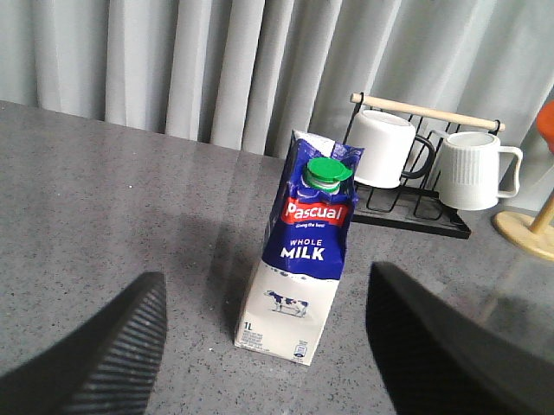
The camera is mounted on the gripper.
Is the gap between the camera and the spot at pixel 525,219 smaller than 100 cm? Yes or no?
yes
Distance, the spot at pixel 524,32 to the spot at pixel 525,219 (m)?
~0.319 m
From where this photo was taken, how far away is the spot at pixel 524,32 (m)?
~0.685 m
